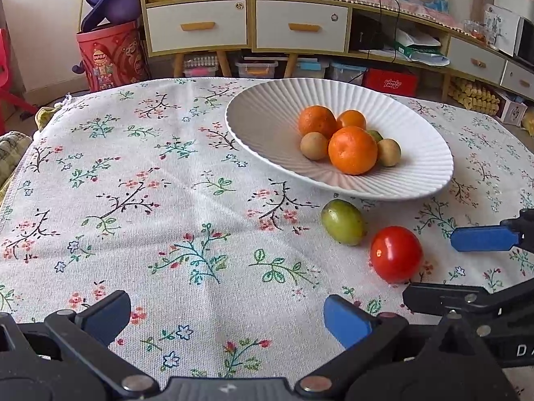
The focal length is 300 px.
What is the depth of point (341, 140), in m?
0.227
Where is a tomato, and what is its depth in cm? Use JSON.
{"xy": [395, 251], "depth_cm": 16.5}
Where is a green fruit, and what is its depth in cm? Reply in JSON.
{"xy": [341, 217], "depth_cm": 19.2}
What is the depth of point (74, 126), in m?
0.308
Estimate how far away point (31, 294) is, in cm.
17.3
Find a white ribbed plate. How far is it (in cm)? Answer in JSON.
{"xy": [262, 115], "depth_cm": 27.8}
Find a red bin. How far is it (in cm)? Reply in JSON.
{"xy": [111, 52], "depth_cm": 96.3}
